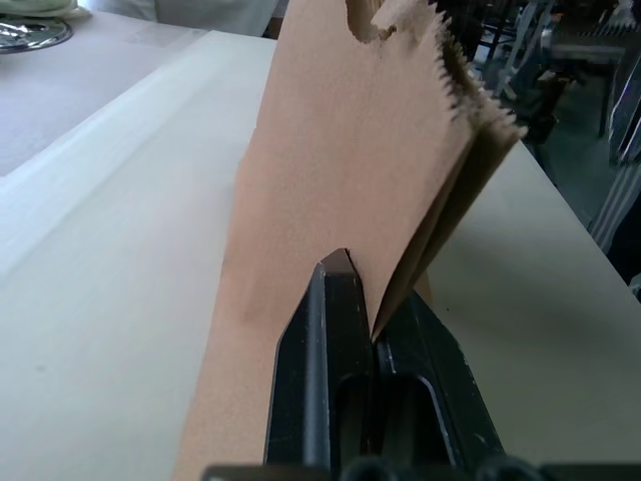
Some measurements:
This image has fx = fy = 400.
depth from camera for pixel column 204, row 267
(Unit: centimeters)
Pixel column 204, row 267 sits about 18.9cm away.
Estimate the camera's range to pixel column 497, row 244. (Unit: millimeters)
240mm from the camera.
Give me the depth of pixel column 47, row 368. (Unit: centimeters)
That's 13.5cm.
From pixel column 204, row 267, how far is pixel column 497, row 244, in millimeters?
approx 172mm
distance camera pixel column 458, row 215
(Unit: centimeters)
Approximately 6.1cm.
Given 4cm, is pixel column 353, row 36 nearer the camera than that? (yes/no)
No
